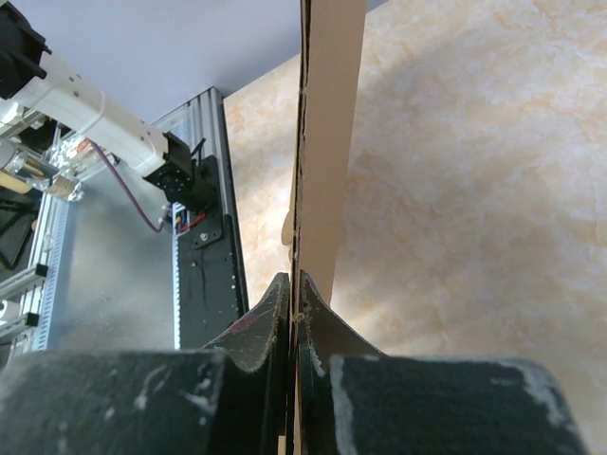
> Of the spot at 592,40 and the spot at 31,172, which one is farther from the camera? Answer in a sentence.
Comparing how far the spot at 31,172 and the spot at 592,40 are from the camera, the farther is the spot at 31,172.
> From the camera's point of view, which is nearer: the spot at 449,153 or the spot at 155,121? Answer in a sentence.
When the spot at 449,153 and the spot at 155,121 are compared by distance to the camera, the closer is the spot at 449,153.
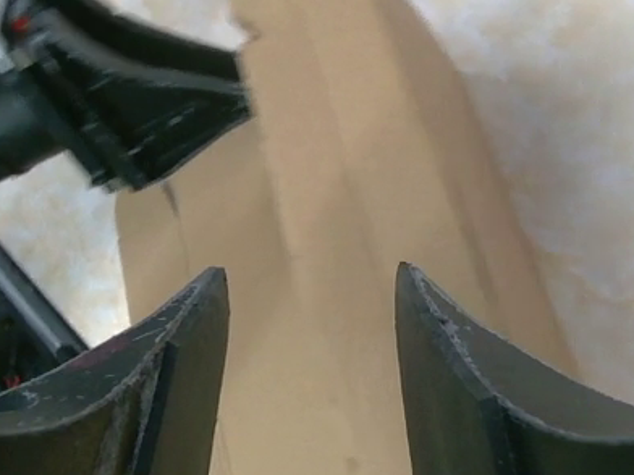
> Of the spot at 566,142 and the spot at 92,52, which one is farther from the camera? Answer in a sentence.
Comparing how far the spot at 92,52 and the spot at 566,142 are from the camera, the farther is the spot at 566,142.
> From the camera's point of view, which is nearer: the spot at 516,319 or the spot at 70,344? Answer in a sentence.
When the spot at 516,319 and the spot at 70,344 are compared by distance to the camera, the closer is the spot at 516,319.
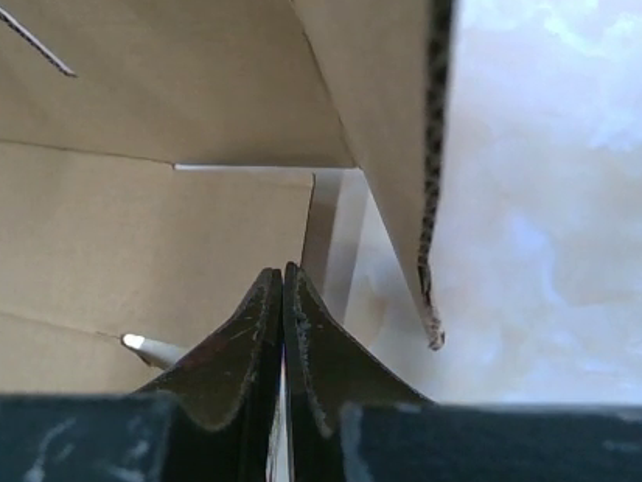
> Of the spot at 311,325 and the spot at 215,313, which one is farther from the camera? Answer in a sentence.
Comparing how far the spot at 215,313 and the spot at 311,325 are from the camera, the farther is the spot at 215,313.
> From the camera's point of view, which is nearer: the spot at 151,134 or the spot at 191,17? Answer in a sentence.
When the spot at 151,134 and the spot at 191,17 are compared by distance to the camera, the closer is the spot at 191,17.
